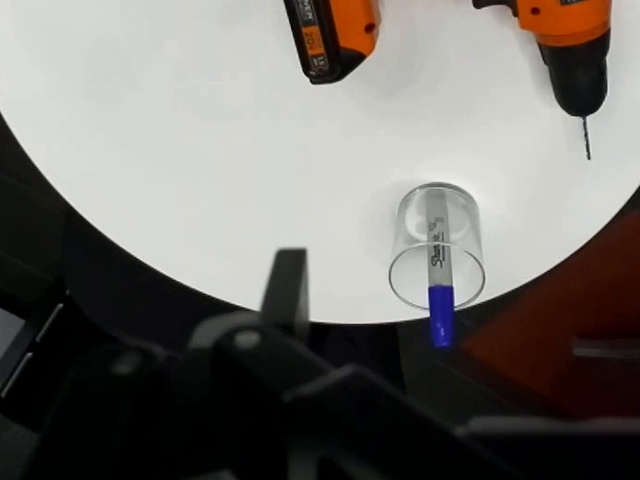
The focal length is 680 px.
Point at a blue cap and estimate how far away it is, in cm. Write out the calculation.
Pixel: (439, 290)
Edges: (441, 286), (441, 346)
Size in the image = 346 - 286 = 60 px
Real size ≈ 5.2 cm
Distance = focal length × real size / size in the image = 680 × 5.2 / 60 = 58.9 cm
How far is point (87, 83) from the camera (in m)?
0.605
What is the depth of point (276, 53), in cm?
56.7
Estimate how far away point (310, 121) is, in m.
0.604
